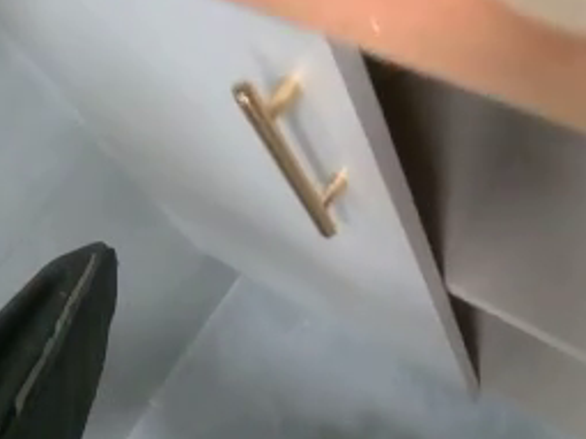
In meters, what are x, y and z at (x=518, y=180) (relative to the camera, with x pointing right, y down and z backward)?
(0.170, -0.030, -0.564)

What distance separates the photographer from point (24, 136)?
753mm

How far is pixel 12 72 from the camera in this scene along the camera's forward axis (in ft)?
2.353

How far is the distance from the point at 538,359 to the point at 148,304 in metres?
0.506

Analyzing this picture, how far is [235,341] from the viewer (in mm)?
1034

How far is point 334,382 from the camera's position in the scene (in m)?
0.941

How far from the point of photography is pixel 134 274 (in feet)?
3.097

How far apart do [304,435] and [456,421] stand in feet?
0.629

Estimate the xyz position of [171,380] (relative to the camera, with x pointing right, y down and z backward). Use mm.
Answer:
(-170, 226, -1058)

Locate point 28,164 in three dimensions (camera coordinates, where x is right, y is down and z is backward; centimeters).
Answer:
(-25.7, -5.3, -76.6)

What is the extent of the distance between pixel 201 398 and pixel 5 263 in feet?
1.111

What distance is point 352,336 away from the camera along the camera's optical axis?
3.162 ft

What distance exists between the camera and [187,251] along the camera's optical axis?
1015 mm

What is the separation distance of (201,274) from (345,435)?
30.5 cm

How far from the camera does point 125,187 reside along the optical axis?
34.78 inches

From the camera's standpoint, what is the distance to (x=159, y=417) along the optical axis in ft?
3.424
